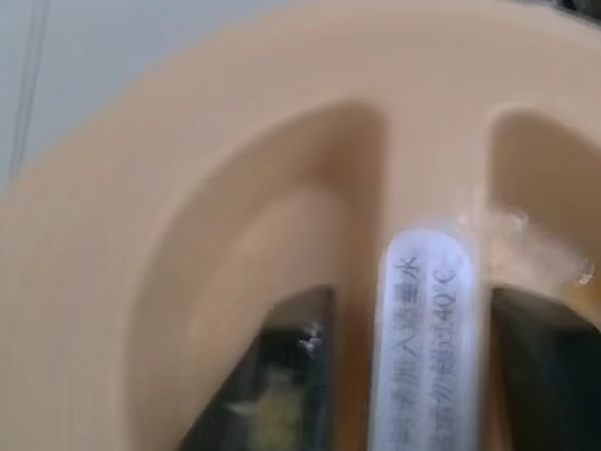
Measure how far point (95, 248) and point (303, 116) are from each other. Measure in m. Just the number.
0.042
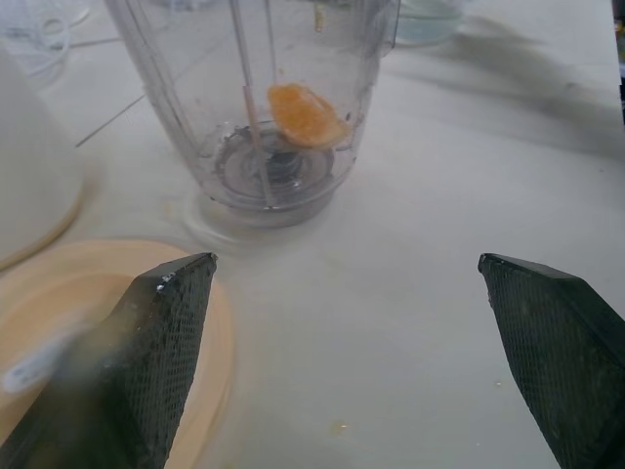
Measure how far point (543, 79) and point (300, 131) are from each other. Measure in m. Just the number.
0.257
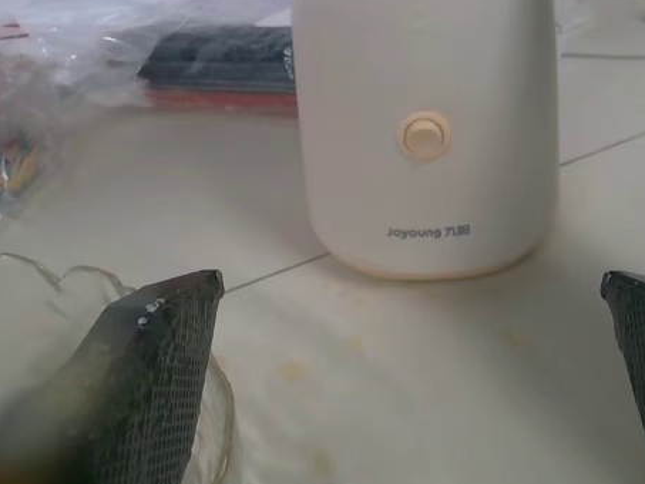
Measure how far point (489, 449) and point (359, 416) are from each other. Measure in m. Just the number.
0.051
